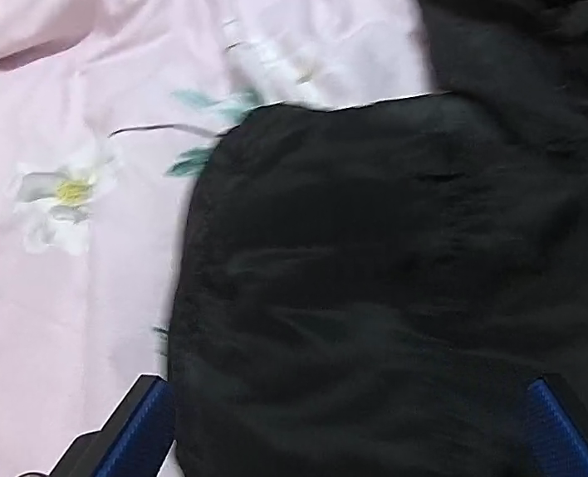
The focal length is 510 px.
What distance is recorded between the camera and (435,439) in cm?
15.3

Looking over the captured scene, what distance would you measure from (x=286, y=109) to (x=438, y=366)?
117 mm

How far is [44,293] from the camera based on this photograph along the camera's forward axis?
258mm

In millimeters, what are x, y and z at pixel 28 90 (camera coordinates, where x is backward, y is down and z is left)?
(-396, -128, 237)

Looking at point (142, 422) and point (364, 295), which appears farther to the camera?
point (364, 295)

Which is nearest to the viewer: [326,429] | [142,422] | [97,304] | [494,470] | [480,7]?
[142,422]

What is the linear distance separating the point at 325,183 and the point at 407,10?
27.8 cm

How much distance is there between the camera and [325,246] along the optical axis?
0.178m

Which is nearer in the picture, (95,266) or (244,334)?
(244,334)

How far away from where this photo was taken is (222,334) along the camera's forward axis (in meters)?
0.176

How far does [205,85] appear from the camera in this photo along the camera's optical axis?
345 millimetres

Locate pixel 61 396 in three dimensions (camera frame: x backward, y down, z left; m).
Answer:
(-0.223, 0.075, 0.114)

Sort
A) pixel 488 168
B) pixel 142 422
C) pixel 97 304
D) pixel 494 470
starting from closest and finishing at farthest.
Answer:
pixel 142 422 < pixel 494 470 < pixel 488 168 < pixel 97 304

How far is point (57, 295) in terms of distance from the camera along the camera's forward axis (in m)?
0.254

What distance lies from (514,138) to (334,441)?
0.581 ft

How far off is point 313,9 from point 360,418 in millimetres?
348

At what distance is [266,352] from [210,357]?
0.020m

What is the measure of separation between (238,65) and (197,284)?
0.221 m

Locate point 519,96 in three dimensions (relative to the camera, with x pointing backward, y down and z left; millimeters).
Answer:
(-250, -78, -120)

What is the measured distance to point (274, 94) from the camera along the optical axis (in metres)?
0.328

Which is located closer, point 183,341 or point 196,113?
point 183,341

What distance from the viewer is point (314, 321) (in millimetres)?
172

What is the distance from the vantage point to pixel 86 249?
0.874 ft
